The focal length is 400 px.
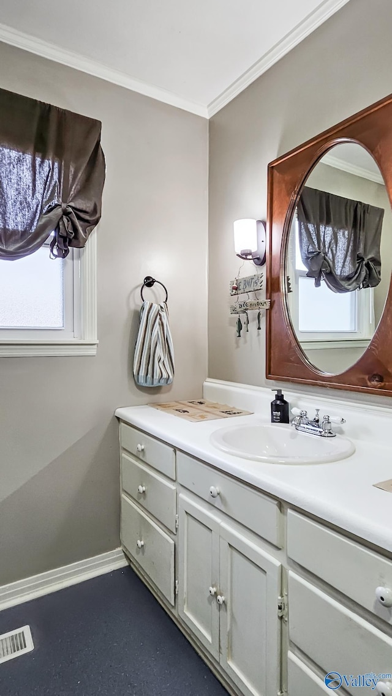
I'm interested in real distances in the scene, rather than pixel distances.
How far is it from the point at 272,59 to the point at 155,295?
1.25 meters

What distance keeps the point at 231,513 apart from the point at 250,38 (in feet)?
6.50

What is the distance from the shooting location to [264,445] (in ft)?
5.25

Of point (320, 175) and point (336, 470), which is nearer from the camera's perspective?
point (336, 470)

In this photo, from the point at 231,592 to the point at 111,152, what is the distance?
200 centimetres

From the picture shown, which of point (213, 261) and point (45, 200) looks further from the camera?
point (213, 261)

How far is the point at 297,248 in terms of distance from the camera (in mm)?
1725

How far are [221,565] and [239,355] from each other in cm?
107

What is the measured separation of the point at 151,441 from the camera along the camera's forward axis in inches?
66.4

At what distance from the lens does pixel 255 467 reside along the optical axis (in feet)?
3.74

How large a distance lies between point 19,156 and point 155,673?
212cm

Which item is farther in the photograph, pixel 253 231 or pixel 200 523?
pixel 253 231

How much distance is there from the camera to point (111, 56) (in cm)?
189

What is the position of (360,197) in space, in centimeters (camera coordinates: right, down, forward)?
(61, -55, 146)

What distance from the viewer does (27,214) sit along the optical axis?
173 centimetres

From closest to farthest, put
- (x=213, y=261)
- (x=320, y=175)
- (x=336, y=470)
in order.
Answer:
(x=336, y=470) < (x=320, y=175) < (x=213, y=261)

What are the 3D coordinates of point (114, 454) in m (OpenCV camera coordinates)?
(-0.43, 0.55, 2.06)

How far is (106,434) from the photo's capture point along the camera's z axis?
2.04 metres

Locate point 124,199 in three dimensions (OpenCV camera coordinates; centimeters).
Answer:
(-37, -77, 206)

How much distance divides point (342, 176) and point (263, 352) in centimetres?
83

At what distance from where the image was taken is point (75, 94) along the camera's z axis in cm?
192

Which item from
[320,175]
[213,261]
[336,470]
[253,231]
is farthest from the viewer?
[213,261]

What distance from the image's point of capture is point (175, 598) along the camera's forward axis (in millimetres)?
1542
